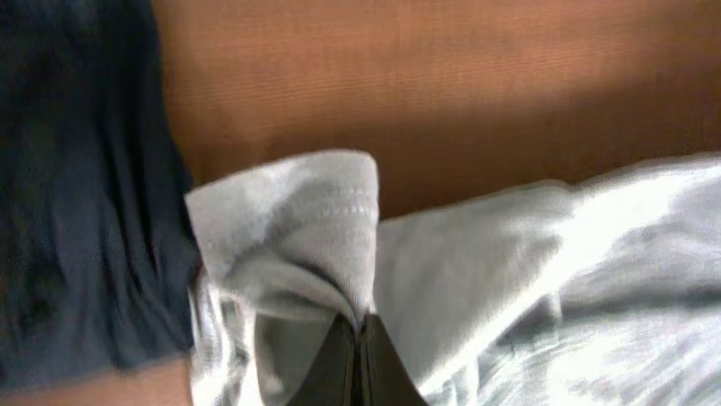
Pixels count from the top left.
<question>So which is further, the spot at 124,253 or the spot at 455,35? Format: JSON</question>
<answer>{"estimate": "spot at 455,35"}</answer>
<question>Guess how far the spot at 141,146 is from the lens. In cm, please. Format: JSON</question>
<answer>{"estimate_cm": 18.8}</answer>
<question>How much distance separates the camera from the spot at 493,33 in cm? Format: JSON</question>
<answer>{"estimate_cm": 24.5}</answer>
